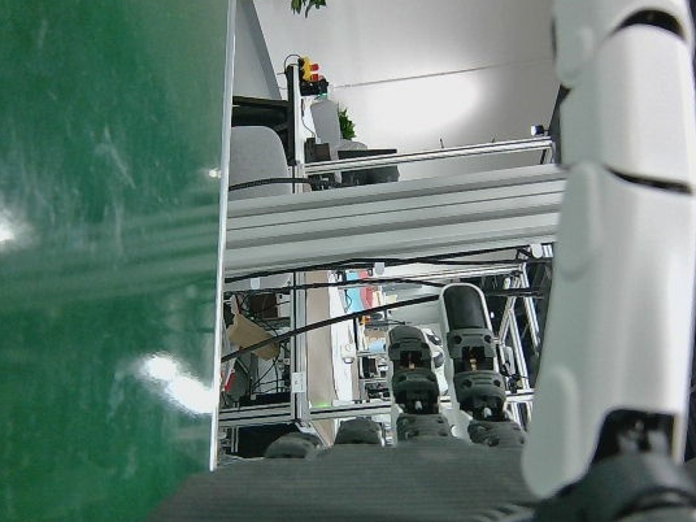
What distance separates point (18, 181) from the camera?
5.76 inches

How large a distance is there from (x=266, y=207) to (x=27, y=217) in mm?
369

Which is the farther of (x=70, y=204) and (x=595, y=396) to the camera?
(x=70, y=204)

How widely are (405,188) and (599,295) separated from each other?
0.443 meters

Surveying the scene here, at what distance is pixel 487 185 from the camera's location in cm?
50.0

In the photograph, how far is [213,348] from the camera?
0.308 meters

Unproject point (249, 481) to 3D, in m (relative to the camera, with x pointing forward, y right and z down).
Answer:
(0.098, -0.016, 0.036)

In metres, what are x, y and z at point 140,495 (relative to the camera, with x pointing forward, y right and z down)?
(0.202, -0.070, 0.079)

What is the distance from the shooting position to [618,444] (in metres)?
0.065

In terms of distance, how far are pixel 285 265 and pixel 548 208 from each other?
0.220 m

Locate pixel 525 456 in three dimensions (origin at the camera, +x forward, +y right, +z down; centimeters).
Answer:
(7.4, 2.2, 2.4)

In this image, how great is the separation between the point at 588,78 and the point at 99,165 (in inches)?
6.49

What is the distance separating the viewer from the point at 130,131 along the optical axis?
0.226 m

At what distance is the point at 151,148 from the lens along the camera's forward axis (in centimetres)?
24.6

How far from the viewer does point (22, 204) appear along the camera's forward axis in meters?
0.147

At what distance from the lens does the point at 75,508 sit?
15.8 cm

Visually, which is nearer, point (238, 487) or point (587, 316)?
point (587, 316)

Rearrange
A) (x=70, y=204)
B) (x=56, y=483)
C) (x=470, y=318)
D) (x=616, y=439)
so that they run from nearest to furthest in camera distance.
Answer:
(x=616, y=439) < (x=56, y=483) < (x=70, y=204) < (x=470, y=318)

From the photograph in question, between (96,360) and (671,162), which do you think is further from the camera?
(96,360)

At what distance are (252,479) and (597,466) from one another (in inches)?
2.20

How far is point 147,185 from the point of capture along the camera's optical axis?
9.40 inches

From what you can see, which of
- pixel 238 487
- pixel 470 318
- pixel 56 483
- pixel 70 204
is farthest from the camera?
pixel 470 318
